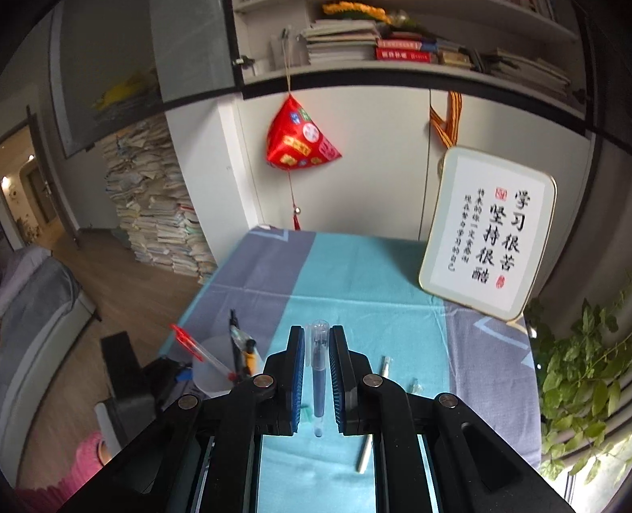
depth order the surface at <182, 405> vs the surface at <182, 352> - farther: the surface at <182, 352>
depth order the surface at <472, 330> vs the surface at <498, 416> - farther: the surface at <472, 330>
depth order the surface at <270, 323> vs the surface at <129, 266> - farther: the surface at <129, 266>
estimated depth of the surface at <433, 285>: 0.364 m
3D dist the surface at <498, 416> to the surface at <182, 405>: 0.339 m
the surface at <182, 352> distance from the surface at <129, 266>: 1.590 m
